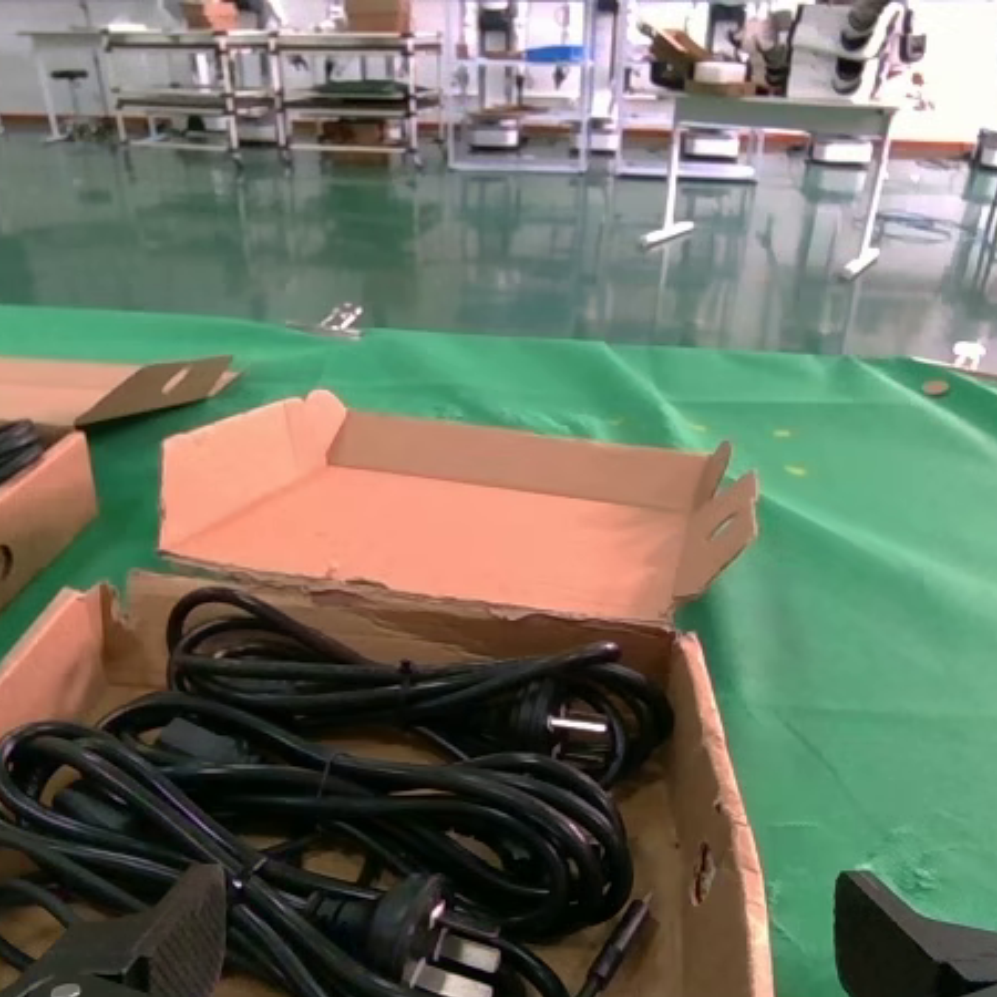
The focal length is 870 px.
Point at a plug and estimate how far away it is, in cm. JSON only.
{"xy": [397, 936], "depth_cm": 23.0}
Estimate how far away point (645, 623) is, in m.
0.332
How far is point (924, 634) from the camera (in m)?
0.402
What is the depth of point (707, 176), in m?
4.240
